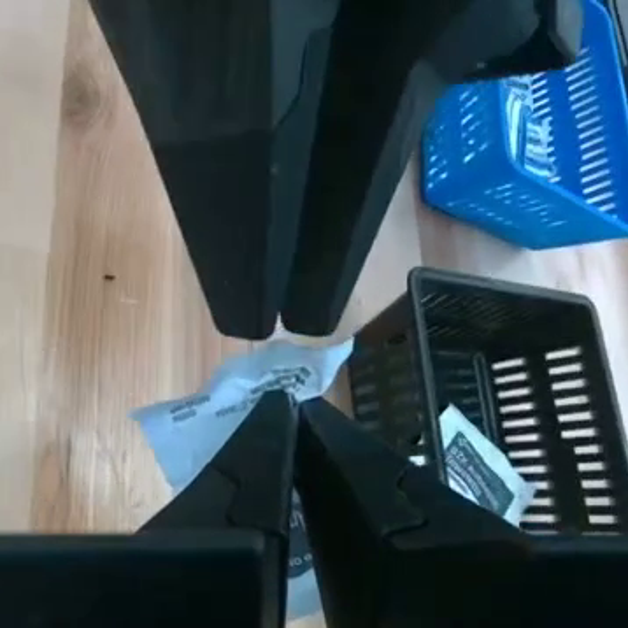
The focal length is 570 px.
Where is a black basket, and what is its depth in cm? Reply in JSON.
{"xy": [506, 360], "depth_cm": 26.4}
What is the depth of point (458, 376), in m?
0.265
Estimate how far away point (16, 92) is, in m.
0.193
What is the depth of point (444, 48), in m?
0.113
